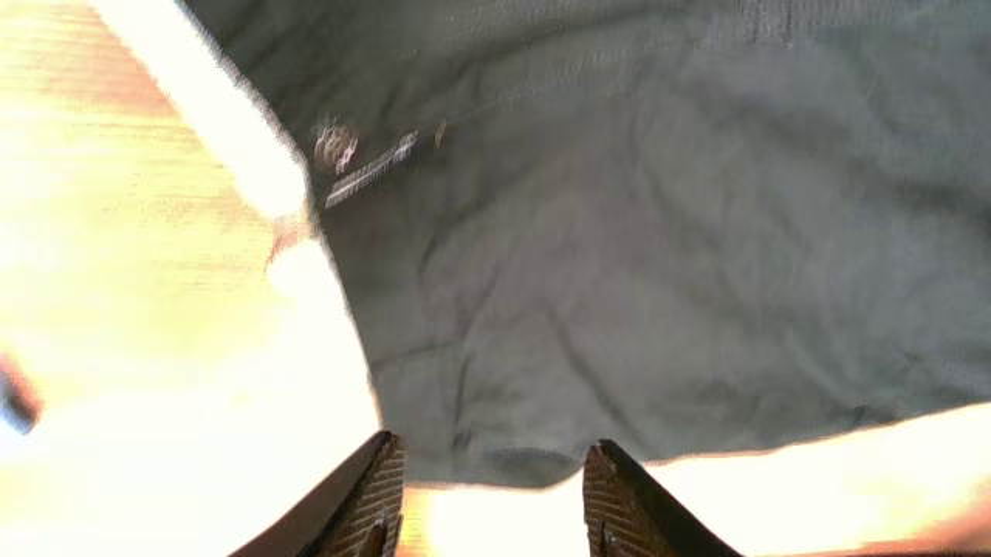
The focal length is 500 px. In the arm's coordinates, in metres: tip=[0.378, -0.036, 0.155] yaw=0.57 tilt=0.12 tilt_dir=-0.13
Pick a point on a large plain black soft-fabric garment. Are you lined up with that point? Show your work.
Large plain black soft-fabric garment: at (666, 260)
Spot straight below the gripper: (465, 175)
Offset right in the image ≈ 0.107 m
Offset up in the image ≈ -0.050 m
Image right, in the arm's axes = (cos(yaw), sin(yaw)) = (cos(0.57), sin(0.57)) = (0.842, 0.540)
Image up, in the arm's axes = (-sin(yaw), cos(yaw)) = (-0.540, 0.842)
Move = offset right × image right + offset up × image up = 0.107 × (0.842, 0.540) + (-0.050) × (-0.540, 0.842) = (0.117, 0.016) m
Target = tip + move = (0.378, -0.036) + (0.117, 0.016) = (0.495, -0.020) m
Distance to move = √(0.117² + 0.016²) = 0.118 m
Lined up (within 0.02 m)? 0.118 ≥ 0.02, so no
